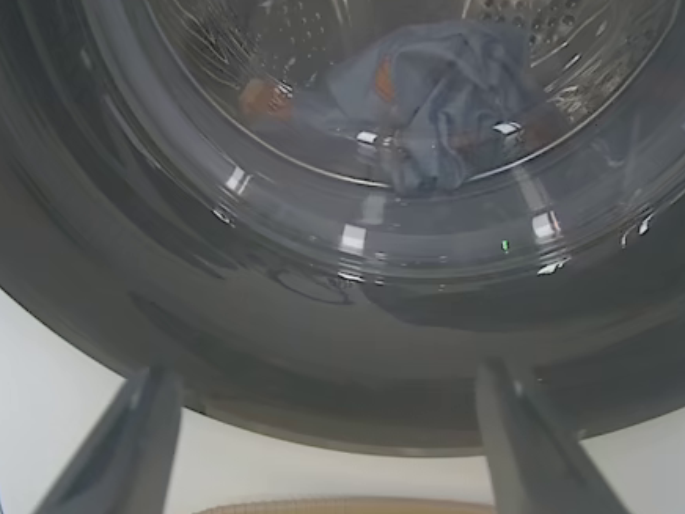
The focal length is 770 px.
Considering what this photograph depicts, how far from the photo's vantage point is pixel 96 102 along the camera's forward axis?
31.7 cm

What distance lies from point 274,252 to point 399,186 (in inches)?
4.01

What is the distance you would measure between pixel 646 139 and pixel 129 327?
0.832 feet

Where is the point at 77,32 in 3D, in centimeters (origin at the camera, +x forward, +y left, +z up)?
(31.0, 10.7, 9.1)

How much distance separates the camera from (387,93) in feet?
1.360

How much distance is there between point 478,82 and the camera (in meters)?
0.415

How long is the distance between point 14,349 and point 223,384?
0.391 feet

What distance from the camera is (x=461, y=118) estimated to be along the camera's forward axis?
423 millimetres

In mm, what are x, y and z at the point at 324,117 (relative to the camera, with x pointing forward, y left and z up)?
(428, 10, 78)

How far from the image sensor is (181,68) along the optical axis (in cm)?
36.0

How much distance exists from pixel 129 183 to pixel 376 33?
0.502 feet

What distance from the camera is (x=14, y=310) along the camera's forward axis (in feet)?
1.264

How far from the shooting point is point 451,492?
471mm

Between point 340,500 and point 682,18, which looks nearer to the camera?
point 682,18

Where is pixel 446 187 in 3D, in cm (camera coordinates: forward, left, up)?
(42.4, -5.8, 3.8)

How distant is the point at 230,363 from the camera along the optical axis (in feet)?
1.187

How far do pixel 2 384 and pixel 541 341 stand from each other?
0.930ft

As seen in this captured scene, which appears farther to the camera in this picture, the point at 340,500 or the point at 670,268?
the point at 340,500

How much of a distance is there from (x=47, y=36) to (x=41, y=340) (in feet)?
0.547

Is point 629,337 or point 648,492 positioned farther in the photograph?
point 648,492

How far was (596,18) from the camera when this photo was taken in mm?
359
